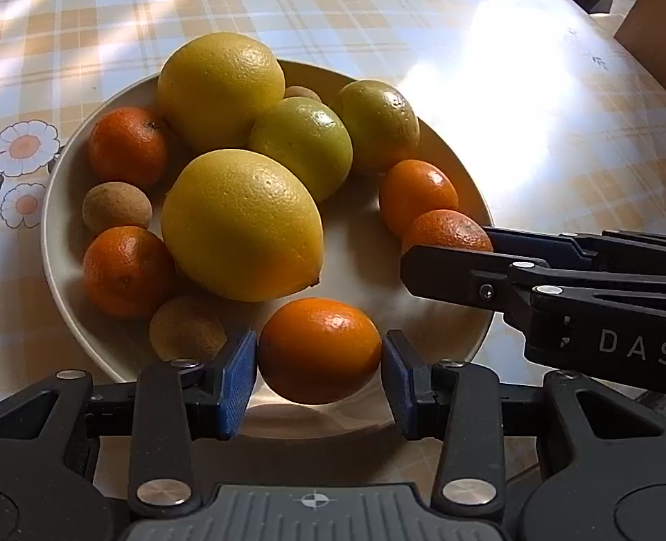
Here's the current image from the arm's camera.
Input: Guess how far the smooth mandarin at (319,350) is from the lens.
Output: 13.7 centimeters
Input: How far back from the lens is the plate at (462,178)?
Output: 24.4 centimeters
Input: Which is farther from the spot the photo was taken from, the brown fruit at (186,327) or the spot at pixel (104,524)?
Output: The brown fruit at (186,327)
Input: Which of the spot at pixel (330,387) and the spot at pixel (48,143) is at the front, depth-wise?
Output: The spot at pixel (330,387)
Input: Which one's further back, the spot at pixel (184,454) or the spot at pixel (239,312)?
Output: The spot at pixel (239,312)
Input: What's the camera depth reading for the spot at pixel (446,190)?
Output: 22.6 centimeters
